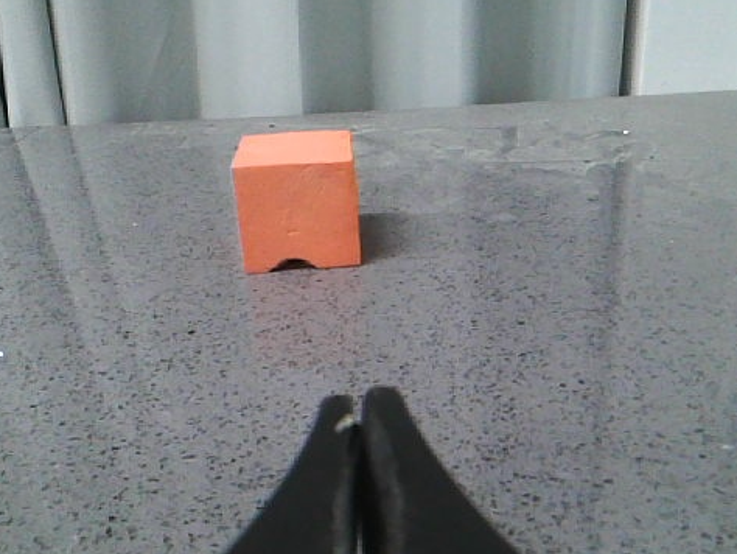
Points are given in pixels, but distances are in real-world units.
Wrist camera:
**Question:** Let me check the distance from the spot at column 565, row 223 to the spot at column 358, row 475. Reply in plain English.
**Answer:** The Euclidean distance from the spot at column 565, row 223 to the spot at column 358, row 475 measures 14.8 in.

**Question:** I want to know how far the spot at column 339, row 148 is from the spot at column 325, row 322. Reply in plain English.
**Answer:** The distance from the spot at column 339, row 148 to the spot at column 325, row 322 is 3.9 in.

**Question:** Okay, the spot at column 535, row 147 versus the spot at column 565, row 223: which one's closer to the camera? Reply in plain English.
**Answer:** Out of the spot at column 535, row 147 and the spot at column 565, row 223, closest to the camera is the spot at column 565, row 223.

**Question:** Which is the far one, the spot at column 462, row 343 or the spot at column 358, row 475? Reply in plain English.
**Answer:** For the spot at column 462, row 343 versus the spot at column 358, row 475, the deeper object is the spot at column 462, row 343.

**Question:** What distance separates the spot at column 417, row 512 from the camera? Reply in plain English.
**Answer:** From the viewpoint of this photo, the spot at column 417, row 512 is 3.2 in away.

